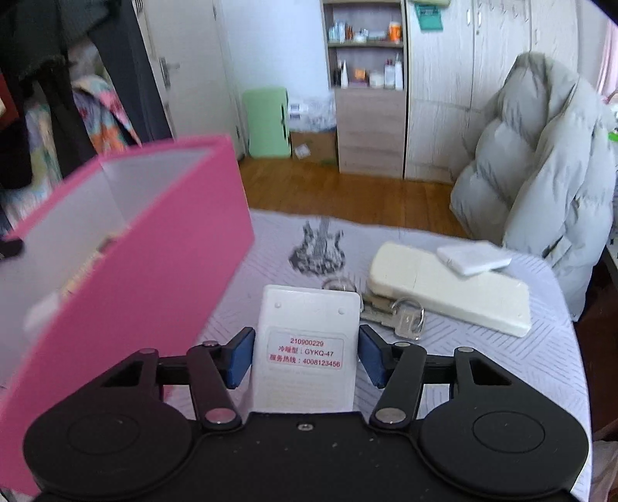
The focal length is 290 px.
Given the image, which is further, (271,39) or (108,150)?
(271,39)

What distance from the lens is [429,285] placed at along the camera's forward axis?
20.2 cm

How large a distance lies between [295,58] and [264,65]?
25.6 cm

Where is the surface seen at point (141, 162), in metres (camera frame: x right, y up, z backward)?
(-0.172, 0.110, -0.251)

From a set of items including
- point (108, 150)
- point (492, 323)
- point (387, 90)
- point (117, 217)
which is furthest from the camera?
point (387, 90)

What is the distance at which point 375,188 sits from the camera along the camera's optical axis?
5.641 ft

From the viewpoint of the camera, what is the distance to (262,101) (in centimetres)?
195.2

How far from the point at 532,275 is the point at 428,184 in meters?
1.707

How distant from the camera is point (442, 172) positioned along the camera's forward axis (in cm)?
165.4

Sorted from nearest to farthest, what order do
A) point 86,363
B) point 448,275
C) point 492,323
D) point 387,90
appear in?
point 86,363, point 492,323, point 448,275, point 387,90

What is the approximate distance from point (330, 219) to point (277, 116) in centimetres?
206.1

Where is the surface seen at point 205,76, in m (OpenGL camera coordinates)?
(-0.691, 1.315, -1.578)

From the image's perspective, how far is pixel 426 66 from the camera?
1214 millimetres

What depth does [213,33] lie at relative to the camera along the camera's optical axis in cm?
148.2

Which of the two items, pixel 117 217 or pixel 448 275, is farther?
pixel 117 217

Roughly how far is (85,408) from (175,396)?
13.5cm

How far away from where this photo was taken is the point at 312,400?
11.5cm

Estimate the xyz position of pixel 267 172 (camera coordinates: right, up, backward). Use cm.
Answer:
(-28.7, 69.9, -202.3)

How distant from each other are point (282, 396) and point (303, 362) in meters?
0.018

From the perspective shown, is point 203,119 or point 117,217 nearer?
point 117,217

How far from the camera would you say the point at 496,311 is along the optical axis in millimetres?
178

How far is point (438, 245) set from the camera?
0.258m

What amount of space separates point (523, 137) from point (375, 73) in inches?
49.25
